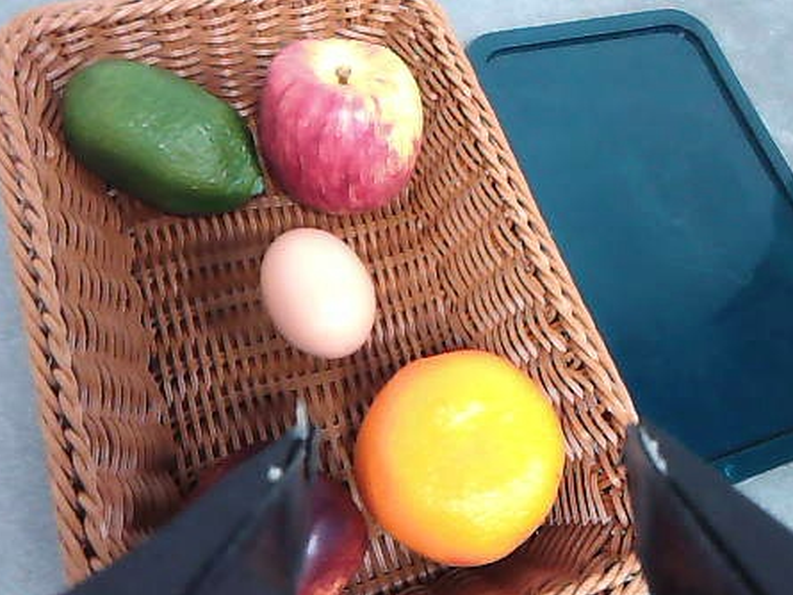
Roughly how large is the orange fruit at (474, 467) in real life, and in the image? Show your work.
Actual size ≈ 7.5 cm
Opposite edges: (379, 391), (542, 521)
Apparent size = √((542 - 379)² + (521 - 391)²) = 208 px
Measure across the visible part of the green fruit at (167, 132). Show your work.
Actual size ≈ 5.2 cm
Opposite edges: (136, 195), (192, 84)
Apparent size = √((192 - 136)² + (195 - 84)²) = 124 px
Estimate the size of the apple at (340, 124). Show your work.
Actual size ≈ 7.4 cm
Opposite edges: (340, 40), (340, 212)
Apparent size = 212 - 40 = 172 px
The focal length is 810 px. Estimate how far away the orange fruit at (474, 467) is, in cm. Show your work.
Distance = focal length × actual size / apparent size = 810 × 7.5 / 208 = 29.2 cm
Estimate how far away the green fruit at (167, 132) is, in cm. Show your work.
Distance = focal length × actual size / apparent size = 810 × 5.2 / 124 = 34.0 cm
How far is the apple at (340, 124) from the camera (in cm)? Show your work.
Distance = focal length × actual size / apparent size = 810 × 7.4 / 172 = 34.8 cm
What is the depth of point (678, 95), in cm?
47.9
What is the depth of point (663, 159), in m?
0.45
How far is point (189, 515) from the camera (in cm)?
9.6
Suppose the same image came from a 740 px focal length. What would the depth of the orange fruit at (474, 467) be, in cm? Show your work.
Distance = focal length × actual size / apparent size = 740 × 7.5 / 208 = 26.7 cm
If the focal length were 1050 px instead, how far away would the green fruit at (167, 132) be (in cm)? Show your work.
Distance = focal length × actual size / apparent size = 1050 × 5.2 / 124 = 44.0 cm
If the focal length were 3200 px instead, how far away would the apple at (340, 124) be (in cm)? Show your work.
Distance = focal length × actual size / apparent size = 3200 × 7.4 / 172 = 137.7 cm
